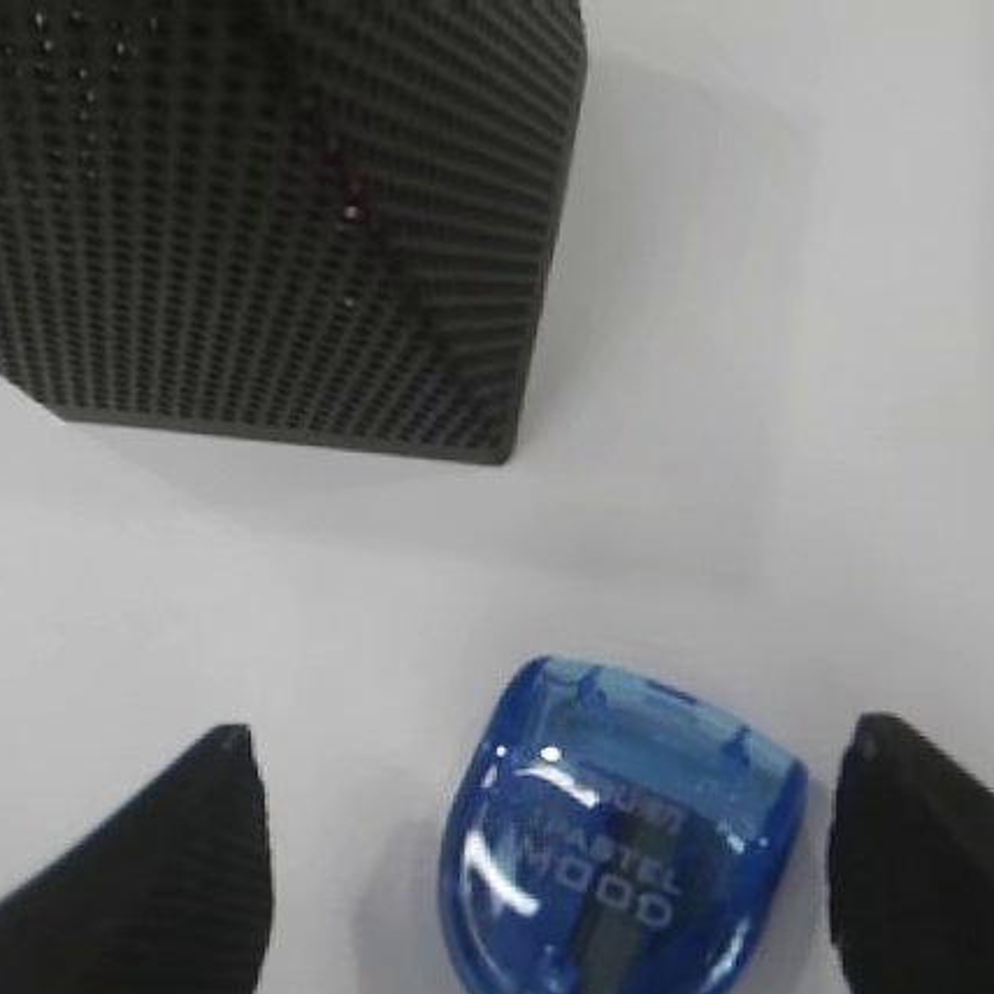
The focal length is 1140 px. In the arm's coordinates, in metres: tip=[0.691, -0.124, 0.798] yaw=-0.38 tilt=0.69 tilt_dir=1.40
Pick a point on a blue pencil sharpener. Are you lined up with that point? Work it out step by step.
Blue pencil sharpener: at (618, 858)
Spot straight below the gripper: (553, 756)
Offset right in the image ≈ 0.008 m
Offset up in the image ≈ -0.011 m
Image right, in the arm's axes = (cos(yaw), sin(yaw)) = (cos(-0.38), sin(-0.38)) = (0.929, -0.371)
Image up, in the arm's axes = (-sin(yaw), cos(yaw)) = (0.371, 0.929)
Move = offset right * image right + offset up * image up = 0.008 * (0.929, -0.371) + (-0.011) * (0.371, 0.929) = (0.003, -0.013) m
Target = tip + move = (0.691, -0.124) + (0.003, -0.013) = (0.694, -0.137) m
Distance to move = sqrt(0.003^2 + (-0.013)^2) = 0.013 m
Lined up (within 0.02 m)? 0.013 < 0.02, so yes
